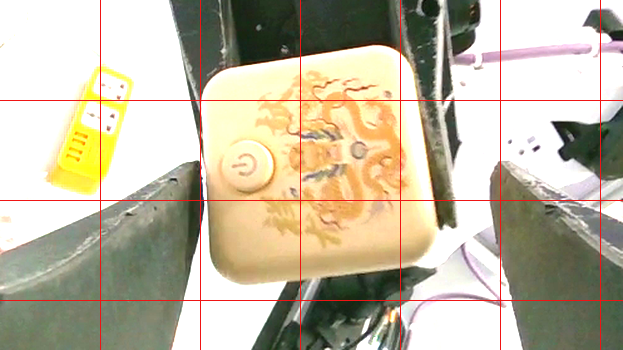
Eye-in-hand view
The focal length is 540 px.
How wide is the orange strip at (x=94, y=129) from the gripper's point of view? 49 mm.
